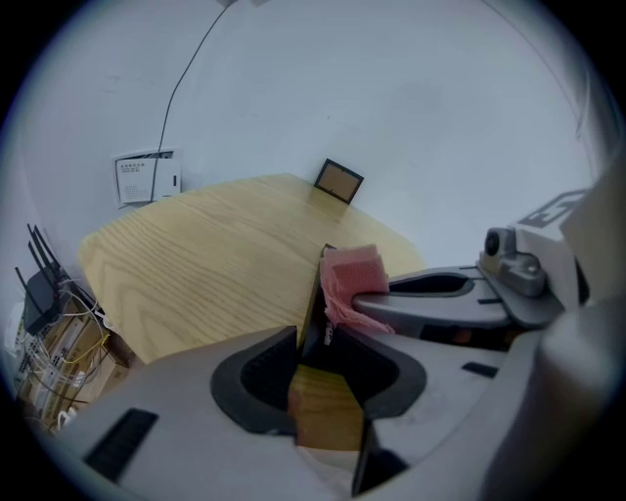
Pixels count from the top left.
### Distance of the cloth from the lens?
0.11 metres.

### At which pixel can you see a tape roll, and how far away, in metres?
Tape roll not visible.

